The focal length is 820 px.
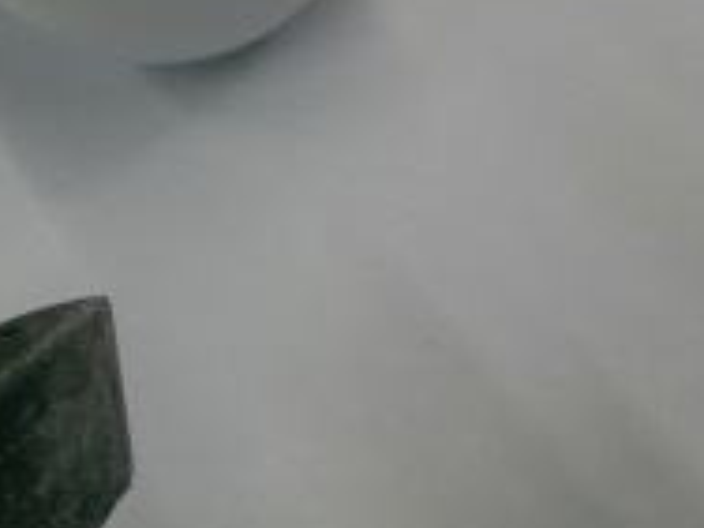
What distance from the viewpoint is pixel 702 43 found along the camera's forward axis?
0.574 feet

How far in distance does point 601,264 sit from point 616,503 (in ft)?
0.151

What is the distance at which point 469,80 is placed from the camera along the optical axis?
0.592ft

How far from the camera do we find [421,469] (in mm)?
143

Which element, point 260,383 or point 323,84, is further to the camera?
point 323,84

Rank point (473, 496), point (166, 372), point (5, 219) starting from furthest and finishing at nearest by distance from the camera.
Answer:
point (5, 219), point (166, 372), point (473, 496)

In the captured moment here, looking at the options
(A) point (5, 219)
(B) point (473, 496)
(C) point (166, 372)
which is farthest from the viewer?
(A) point (5, 219)

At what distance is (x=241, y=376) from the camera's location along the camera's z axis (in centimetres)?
15.7

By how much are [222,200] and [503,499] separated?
0.085 meters

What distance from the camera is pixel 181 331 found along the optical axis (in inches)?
6.44

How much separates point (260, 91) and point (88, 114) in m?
0.039

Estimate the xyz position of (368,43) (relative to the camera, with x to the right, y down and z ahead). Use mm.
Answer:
(5, -51, 190)

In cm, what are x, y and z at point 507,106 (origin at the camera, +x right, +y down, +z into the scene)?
(3.4, -3.4, 17.6)

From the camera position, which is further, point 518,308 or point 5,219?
point 5,219

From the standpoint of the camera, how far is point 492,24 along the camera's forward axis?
187 millimetres

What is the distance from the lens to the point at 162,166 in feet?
0.600

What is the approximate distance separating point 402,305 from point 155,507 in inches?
2.26

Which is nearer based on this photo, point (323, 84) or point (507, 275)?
point (507, 275)

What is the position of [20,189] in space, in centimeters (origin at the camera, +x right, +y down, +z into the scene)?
(-7.0, -1.6, 18.6)

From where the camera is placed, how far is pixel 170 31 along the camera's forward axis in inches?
6.28

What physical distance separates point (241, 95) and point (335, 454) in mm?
86

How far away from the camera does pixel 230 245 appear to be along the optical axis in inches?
6.72
